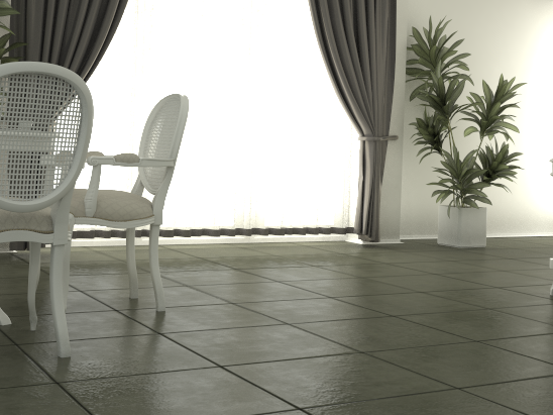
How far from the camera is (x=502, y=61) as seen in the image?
8917 mm

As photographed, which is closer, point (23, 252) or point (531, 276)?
point (531, 276)

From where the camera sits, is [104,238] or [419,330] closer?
[419,330]

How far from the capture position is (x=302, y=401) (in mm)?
2841

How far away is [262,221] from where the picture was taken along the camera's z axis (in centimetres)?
734

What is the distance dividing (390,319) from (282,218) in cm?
317

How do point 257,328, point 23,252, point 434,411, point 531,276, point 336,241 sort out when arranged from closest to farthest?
1. point 434,411
2. point 257,328
3. point 531,276
4. point 23,252
5. point 336,241

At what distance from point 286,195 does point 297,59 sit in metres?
1.15

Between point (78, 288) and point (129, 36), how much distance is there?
274 centimetres

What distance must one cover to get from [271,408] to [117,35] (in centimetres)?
448

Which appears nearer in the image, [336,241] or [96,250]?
[96,250]

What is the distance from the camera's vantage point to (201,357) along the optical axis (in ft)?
11.1

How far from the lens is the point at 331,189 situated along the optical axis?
24.9 feet

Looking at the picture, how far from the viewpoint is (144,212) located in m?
4.24

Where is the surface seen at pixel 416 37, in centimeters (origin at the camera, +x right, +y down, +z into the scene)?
(128, -155, 805)

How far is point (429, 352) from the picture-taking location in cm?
358

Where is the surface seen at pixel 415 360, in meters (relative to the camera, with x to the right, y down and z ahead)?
(0.53, 0.59, 3.43)

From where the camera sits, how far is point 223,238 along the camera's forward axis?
7534 millimetres

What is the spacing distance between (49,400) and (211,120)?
452cm

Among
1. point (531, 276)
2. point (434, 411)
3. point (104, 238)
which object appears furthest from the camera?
point (104, 238)

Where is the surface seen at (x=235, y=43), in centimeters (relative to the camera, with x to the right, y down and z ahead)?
(-33, -132, 715)

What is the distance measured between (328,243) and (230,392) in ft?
16.2

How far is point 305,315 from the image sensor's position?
4330 millimetres
